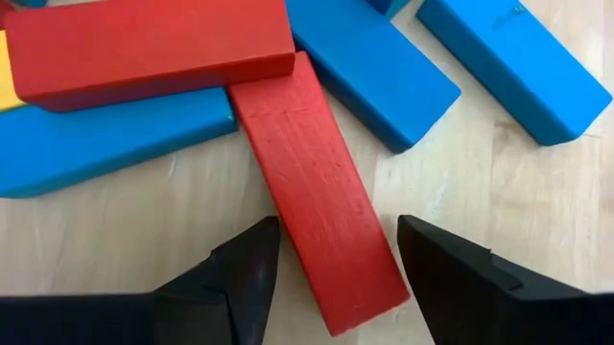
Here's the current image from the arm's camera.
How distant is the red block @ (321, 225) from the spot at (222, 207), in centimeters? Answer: 3.6
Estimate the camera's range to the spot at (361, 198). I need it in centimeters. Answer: 10.1
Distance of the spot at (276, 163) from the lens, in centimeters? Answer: 9.9
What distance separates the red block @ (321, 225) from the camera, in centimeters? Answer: 9.9
